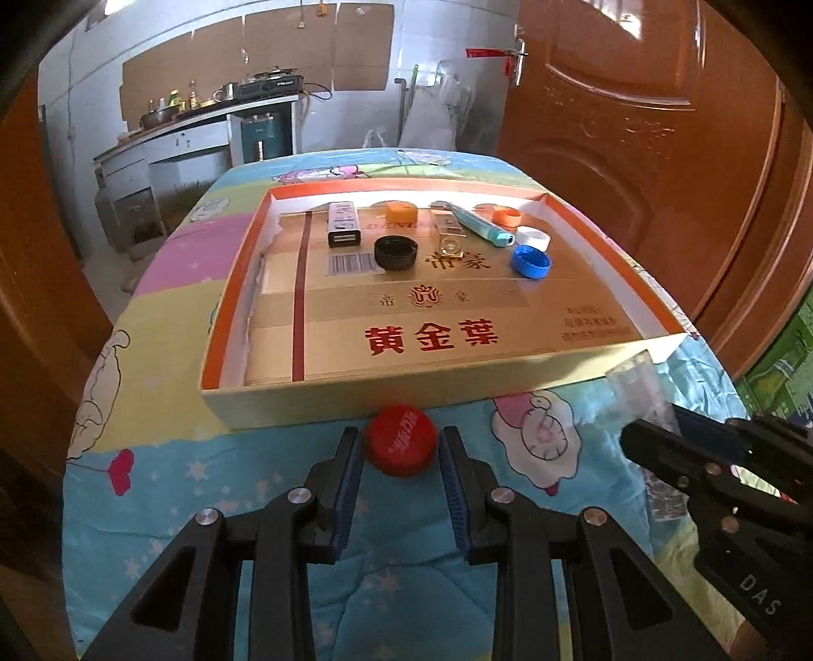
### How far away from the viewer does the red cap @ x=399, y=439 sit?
about 12.3 centimetres

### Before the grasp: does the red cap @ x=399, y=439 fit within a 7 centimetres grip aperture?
yes

